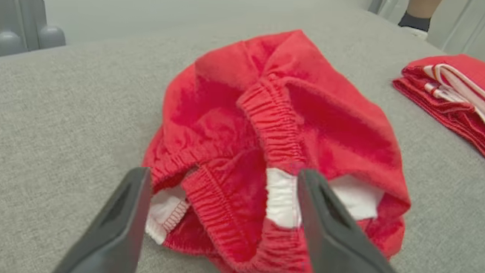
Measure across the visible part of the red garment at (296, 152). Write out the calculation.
Actual size ≈ 12.2 cm
Opposite edges: (205, 255), (354, 88)
Apparent size = √((354 − 205)² + (255 − 88)²) = 224 px
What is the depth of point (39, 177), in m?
0.231
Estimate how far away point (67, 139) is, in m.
0.258
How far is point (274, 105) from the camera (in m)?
0.150
